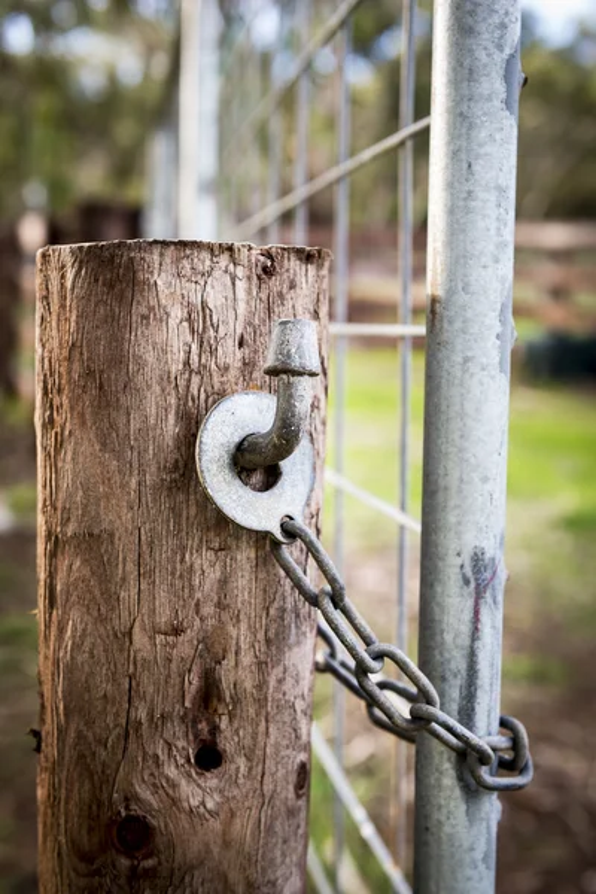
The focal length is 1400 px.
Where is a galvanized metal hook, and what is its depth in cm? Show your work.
Position in the image: (289, 394)
Endpoints: (264, 467), (306, 321)
Apparent span = √((306 − 264)² + (467 − 321)²) = 152 px
True span ≈ 5.7 cm
Distance from the camera = focal length × true span / apparent span = 1400 × 5.7 / 152 = 52.5 cm
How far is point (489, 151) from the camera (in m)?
0.57
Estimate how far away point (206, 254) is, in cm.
54.8
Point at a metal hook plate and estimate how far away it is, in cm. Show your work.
Position in the image: (227, 473)
Endpoints: (219, 401), (289, 541)
Apparent span = √((289 − 219)² + (541 − 401)²) = 157 px
True span ≈ 6.1 cm
Distance from the camera = focal length × true span / apparent span = 1400 × 6.1 / 157 = 54.4 cm
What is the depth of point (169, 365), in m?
0.55
